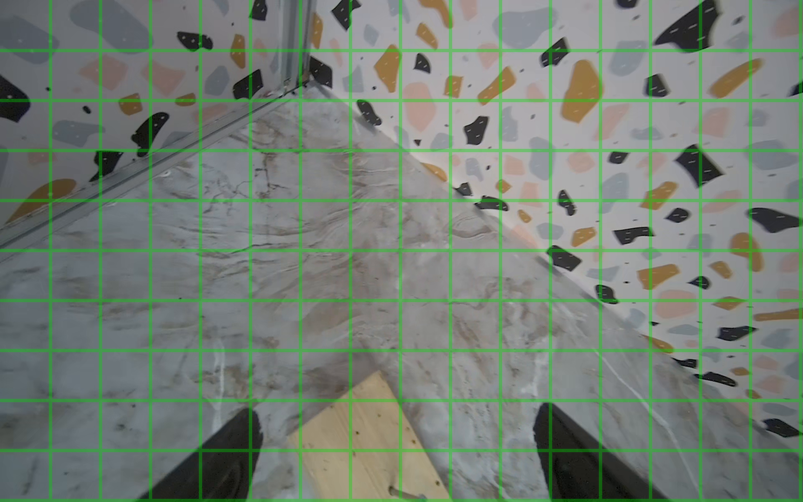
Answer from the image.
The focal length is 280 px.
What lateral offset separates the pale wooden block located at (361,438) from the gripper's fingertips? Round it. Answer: Left by 0.03 meters
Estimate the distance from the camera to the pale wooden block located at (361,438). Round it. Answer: 0.21 meters
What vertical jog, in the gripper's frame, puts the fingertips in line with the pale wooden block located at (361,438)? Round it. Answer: Down by 0.12 meters
